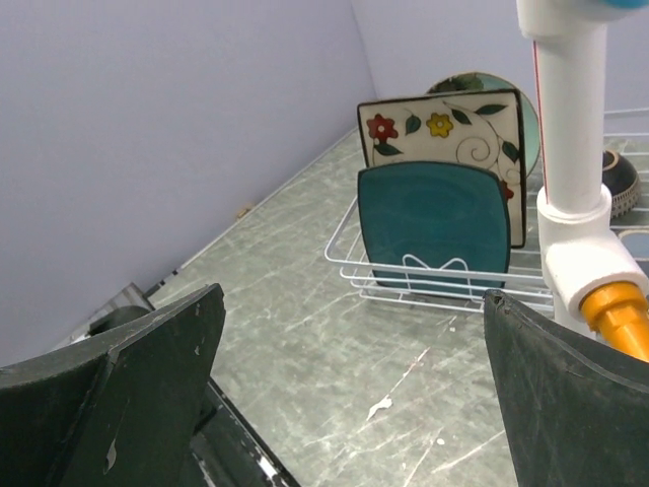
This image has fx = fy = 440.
Operator: Please say if the cream floral square plate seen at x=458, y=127 is on the left or right of the tool.
Robot: right
Operator: Find the distance between the cream floral square plate and the camera. Answer in millimetres. Digits only.
Robot: 544
